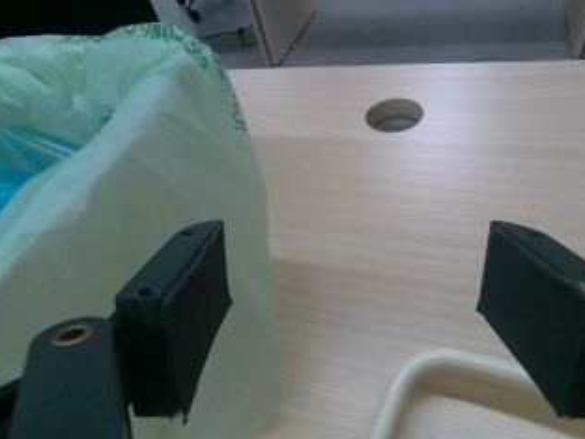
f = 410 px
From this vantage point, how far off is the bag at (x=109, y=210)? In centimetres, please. 13.0 centimetres
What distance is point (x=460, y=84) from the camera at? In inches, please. 14.0 inches
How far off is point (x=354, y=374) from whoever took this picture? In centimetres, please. 21.4 centimetres
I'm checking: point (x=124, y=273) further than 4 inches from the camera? yes
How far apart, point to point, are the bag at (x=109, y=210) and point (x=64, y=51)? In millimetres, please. 131 millimetres
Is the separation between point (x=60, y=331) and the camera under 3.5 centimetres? no
